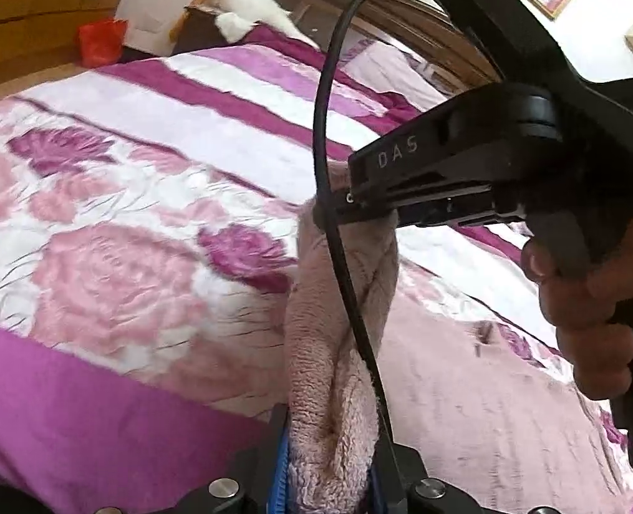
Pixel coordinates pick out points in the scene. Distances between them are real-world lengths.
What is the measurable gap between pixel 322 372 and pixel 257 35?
1.809 metres

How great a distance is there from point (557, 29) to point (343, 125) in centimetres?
183.7

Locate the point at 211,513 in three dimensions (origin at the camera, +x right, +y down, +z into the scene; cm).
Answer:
(-2.2, 5.1, 6.3)

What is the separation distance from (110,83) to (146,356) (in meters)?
0.498

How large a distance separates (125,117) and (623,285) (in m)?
0.498

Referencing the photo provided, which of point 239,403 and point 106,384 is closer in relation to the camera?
point 106,384

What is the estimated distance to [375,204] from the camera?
13.8cm

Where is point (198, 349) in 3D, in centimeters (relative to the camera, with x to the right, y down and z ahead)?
(-7.3, 5.5, 22.3)

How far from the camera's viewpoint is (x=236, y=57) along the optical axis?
1.034m

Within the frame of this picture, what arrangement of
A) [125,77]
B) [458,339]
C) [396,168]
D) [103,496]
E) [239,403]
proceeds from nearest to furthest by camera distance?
[396,168] < [103,496] < [239,403] < [458,339] < [125,77]

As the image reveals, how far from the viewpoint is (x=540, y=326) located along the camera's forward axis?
0.538m

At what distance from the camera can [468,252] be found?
59.9 centimetres

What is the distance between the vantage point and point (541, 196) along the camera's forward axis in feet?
0.341

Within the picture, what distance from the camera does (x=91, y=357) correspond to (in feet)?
0.600

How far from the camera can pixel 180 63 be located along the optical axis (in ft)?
2.451

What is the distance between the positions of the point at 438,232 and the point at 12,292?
0.564 meters

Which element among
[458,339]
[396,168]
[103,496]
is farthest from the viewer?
[458,339]

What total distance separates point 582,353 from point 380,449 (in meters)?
0.079

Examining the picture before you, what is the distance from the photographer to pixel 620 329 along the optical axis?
3.69 inches

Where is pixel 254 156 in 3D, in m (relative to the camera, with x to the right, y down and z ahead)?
(-0.079, -0.131, 0.481)

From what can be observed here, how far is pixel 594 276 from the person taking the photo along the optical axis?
3.65 inches

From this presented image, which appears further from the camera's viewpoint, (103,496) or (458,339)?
(458,339)

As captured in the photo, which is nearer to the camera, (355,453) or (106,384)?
(355,453)
